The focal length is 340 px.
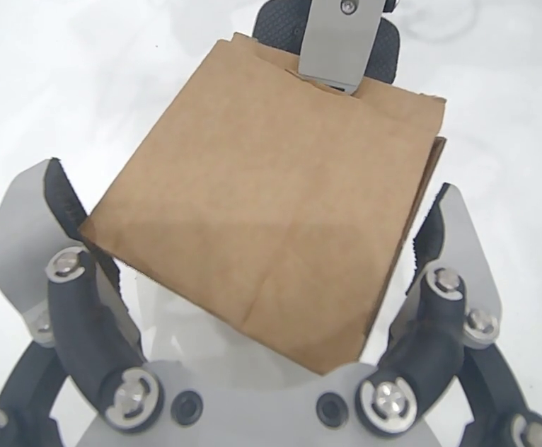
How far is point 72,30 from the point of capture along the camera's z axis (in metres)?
0.208

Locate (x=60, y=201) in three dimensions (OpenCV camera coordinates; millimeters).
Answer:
(-60, -6, 95)

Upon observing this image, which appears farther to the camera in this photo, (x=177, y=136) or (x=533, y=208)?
(x=533, y=208)

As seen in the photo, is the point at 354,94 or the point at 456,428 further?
the point at 456,428

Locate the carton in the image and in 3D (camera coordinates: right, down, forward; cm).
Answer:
[276, 210], at (0.1, -0.4, 9.6)

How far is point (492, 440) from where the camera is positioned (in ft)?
0.231

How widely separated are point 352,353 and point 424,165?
0.057m

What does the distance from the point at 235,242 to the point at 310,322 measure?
28 mm

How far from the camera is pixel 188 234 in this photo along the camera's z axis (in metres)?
0.092

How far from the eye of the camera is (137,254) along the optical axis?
0.090m

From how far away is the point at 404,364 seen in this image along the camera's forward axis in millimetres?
71

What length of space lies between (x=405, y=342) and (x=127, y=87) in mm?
200

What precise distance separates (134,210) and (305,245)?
4.8 centimetres

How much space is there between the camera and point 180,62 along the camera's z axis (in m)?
0.202

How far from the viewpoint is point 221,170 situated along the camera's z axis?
0.099 meters

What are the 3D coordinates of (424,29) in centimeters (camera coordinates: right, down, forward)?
(10.5, -13.1, 21.3)

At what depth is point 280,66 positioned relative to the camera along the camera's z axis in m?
0.112

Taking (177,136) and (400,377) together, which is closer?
(400,377)
